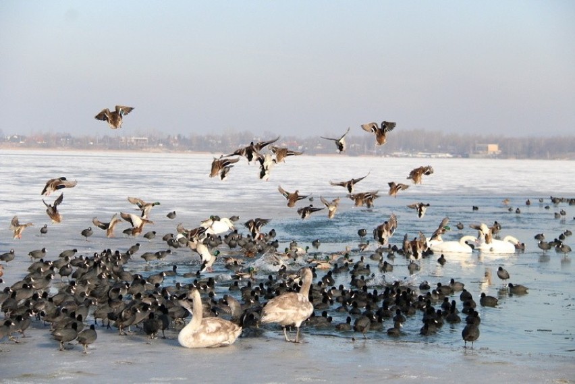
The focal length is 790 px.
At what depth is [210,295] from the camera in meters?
13.3

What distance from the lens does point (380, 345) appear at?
414 inches

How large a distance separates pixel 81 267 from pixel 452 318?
23.8 feet

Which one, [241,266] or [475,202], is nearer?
[241,266]

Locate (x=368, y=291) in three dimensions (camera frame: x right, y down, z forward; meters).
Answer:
(1.60, 1.96, 15.52)

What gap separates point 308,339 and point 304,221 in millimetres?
16549

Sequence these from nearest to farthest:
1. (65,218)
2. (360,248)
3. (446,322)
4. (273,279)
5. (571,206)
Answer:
(446,322) → (273,279) → (360,248) → (65,218) → (571,206)

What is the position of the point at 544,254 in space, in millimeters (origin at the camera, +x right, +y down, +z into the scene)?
(6589, 1606, 20188)

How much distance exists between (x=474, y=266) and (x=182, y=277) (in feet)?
22.7

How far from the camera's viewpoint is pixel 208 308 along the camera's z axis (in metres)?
11.7

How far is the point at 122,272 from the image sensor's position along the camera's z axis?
1508cm

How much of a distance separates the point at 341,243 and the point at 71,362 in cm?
1339

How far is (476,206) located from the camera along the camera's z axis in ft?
109

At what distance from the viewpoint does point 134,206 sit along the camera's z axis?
97.5ft

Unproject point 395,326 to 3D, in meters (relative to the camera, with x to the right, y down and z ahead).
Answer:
(1.57, 1.97, 11.52)

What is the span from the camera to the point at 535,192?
46.1 meters

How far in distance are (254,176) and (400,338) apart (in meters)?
48.0

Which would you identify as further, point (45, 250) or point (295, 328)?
point (45, 250)

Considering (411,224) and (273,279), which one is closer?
(273,279)

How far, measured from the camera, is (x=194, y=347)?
9852 millimetres

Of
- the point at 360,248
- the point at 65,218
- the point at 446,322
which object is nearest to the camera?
the point at 446,322

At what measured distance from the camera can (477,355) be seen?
9914 millimetres

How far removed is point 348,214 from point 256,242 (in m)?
10.9
